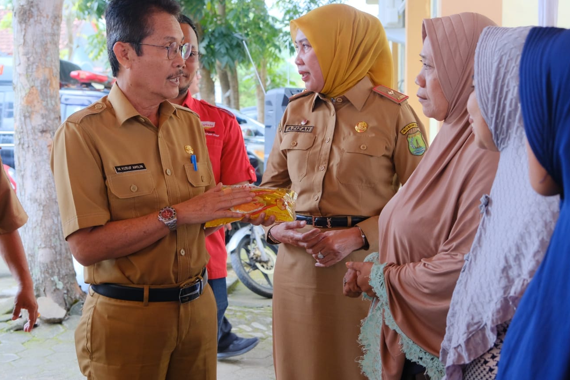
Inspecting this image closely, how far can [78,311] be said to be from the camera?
5619mm

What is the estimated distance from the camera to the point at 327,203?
255 cm

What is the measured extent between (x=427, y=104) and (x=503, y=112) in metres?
0.70

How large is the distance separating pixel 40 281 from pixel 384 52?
407 cm

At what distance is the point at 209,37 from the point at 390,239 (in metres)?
7.86

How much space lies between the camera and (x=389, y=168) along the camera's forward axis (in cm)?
258

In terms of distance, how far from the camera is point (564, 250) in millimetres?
1048

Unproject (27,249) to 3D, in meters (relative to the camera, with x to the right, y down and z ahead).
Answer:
(-2.30, 0.53, 5.55)

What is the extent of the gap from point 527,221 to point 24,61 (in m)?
5.11

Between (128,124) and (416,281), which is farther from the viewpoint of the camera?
(128,124)

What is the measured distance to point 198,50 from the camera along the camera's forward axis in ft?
10.4

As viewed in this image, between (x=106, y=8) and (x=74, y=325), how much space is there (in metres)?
3.91

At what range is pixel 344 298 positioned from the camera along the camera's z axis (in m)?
2.55

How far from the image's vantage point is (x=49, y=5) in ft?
17.6

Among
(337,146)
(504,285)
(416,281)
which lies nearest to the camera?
(504,285)

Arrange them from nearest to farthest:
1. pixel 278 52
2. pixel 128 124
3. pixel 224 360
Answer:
pixel 128 124 < pixel 224 360 < pixel 278 52

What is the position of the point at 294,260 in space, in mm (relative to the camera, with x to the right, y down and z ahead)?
(39, 293, 2616)

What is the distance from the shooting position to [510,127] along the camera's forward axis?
4.20ft

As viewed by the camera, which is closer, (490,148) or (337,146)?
(490,148)

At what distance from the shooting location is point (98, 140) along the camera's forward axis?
6.58 ft

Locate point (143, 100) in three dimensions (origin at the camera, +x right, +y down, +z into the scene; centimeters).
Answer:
(-49, -31, 216)

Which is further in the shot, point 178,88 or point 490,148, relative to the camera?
point 178,88

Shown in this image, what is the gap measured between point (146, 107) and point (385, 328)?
1.09 m
